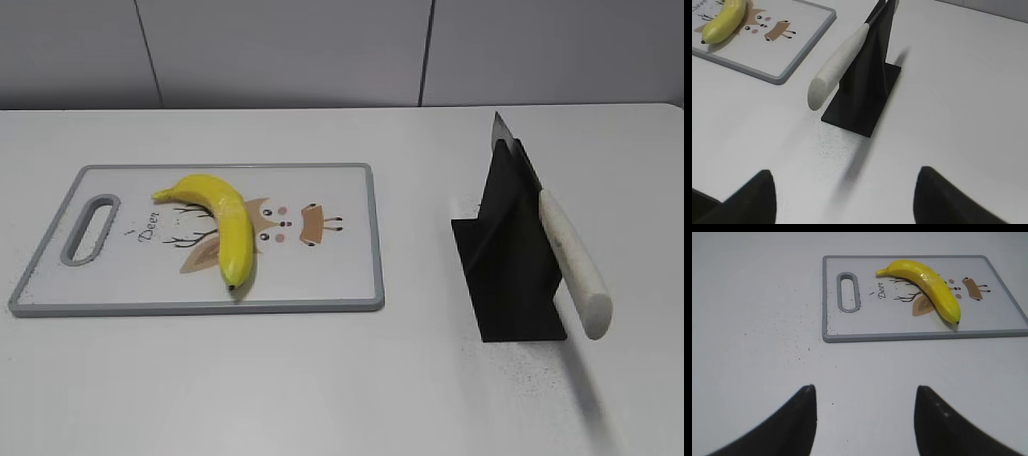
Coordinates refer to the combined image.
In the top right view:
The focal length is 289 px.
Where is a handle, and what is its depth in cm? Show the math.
Location: (837, 63)
Opposite edges: (829, 59), (845, 71)
Span in the image = sqrt((845 - 829)**2 + (71 - 59)**2) = 20 px
True span ~ 2.1 cm
Distance = focal length * true span / span in the image = 289 * 2.1 / 20 = 30.3 cm
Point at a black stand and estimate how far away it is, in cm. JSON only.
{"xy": [863, 94], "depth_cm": 41.2}
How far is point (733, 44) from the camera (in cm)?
51.5
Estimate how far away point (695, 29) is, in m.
0.535
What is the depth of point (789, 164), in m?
0.386
